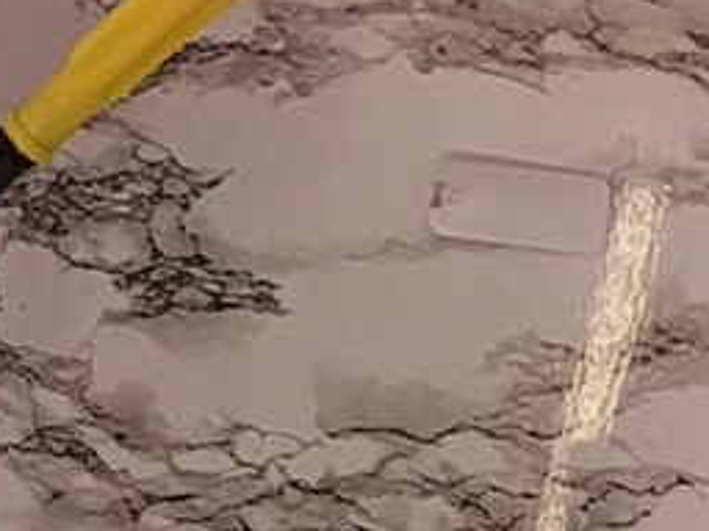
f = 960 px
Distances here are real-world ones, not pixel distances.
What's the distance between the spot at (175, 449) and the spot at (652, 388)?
Approx. 168 mm.
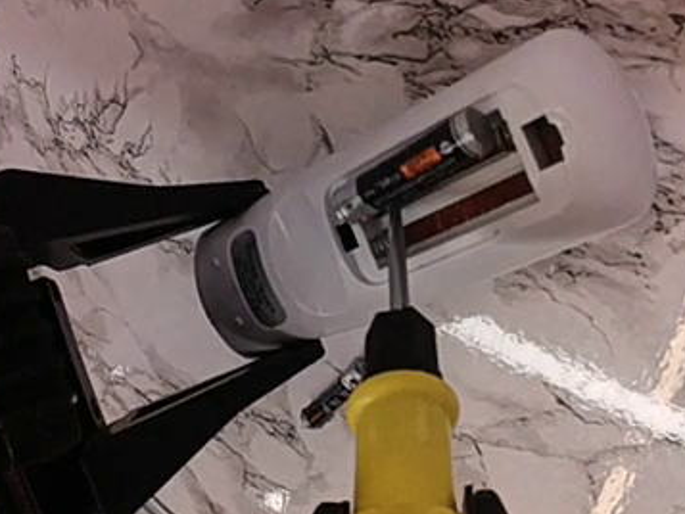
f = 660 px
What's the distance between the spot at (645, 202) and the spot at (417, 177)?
Approx. 50 mm.
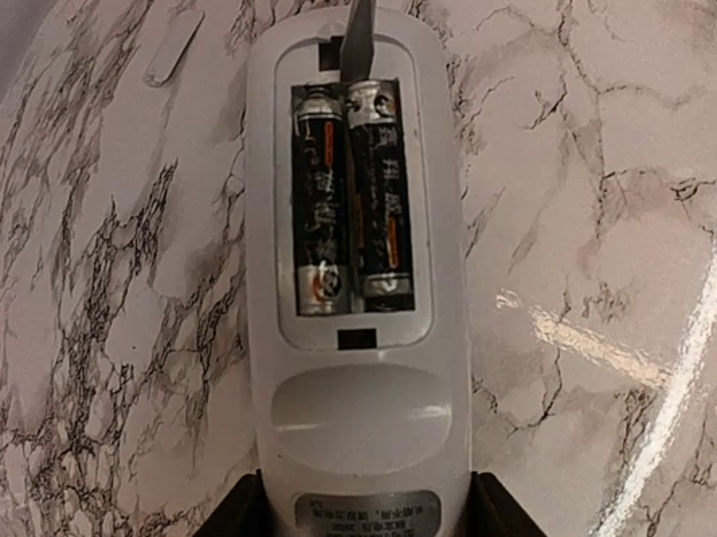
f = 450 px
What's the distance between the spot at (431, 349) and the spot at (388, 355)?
Approx. 8 mm.
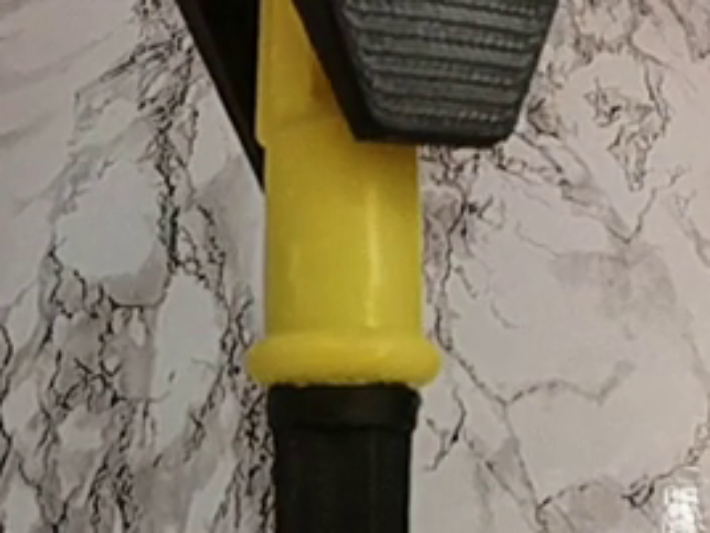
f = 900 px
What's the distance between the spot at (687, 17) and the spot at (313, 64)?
Approx. 451 mm.
